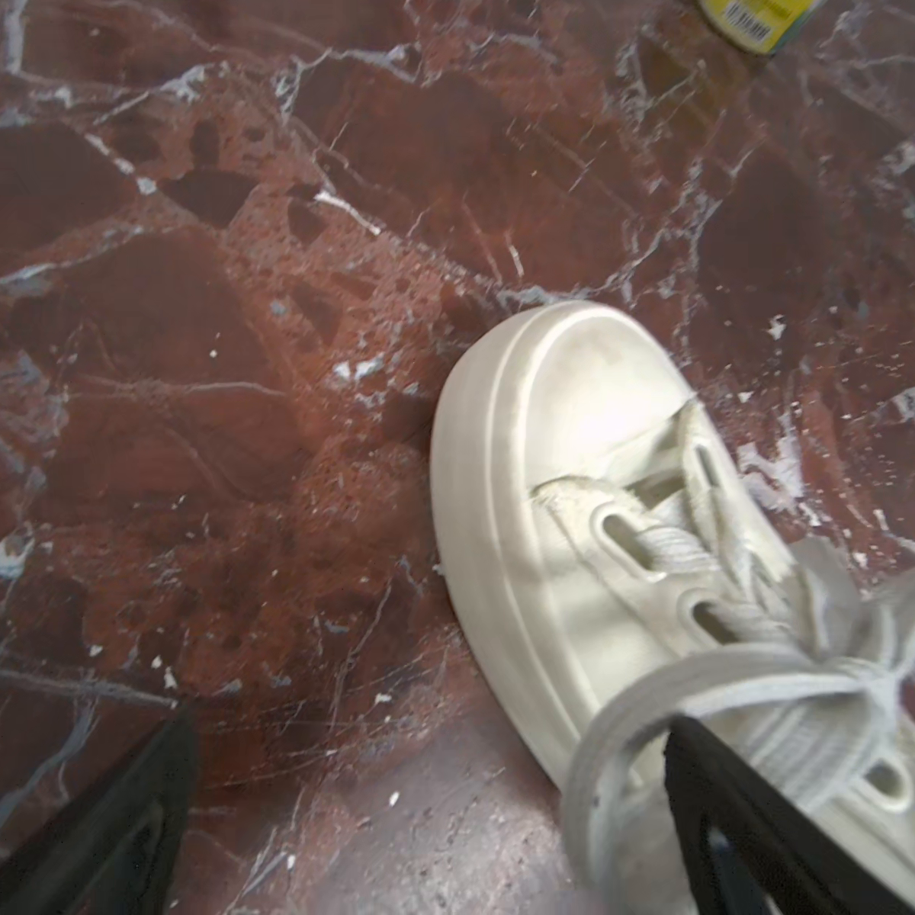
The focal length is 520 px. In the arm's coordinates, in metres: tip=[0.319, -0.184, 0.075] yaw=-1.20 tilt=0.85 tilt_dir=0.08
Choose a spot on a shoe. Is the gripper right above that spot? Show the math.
Shoe: pixel (637, 601)
Going straight down, the gripper lands at: (355, 714)
Gap right in the picture ≈ 0.065 m
Gap up in the picture ≈ 0.027 m
Picture right, in the arm's axes = (cos(yaw), sin(yaw)) = (cos(-1.20), sin(-1.20)) = (0.362, -0.932)
Picture up, in the arm's axes = (-sin(yaw), cos(yaw)) = (0.932, 0.362)
Move = gap right × picture right + gap up × picture up = 0.065 × (0.362, -0.932) + 0.027 × (0.932, 0.362) = (0.049, -0.051) m
New position = tip + move = (0.319, -0.184) + (0.049, -0.051) = (0.368, -0.235) m
Length of the move = √(0.049² + (-0.051)²) = 0.071 m
Lined up (within 0.02 m)? 0.071 ≥ 0.02, so no
